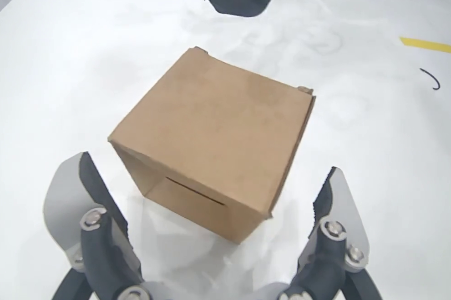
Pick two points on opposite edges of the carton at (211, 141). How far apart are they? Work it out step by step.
Physical span ≈ 7.9 cm
Edge pixels: (133, 108), (288, 173)
Span in pixels = sqrt((288 - 133)^2 + (173 - 108)^2) = 168 px
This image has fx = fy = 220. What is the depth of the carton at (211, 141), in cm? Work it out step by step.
Depth = focal length * physical span / span in pixels = 220 * 7.9 / 168 = 10.3 cm
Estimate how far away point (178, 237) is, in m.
0.153
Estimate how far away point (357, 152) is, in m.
0.205
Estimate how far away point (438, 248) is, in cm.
16.3
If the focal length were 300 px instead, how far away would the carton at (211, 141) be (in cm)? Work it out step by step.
Depth = focal length * physical span / span in pixels = 300 * 7.9 / 168 = 14.1 cm
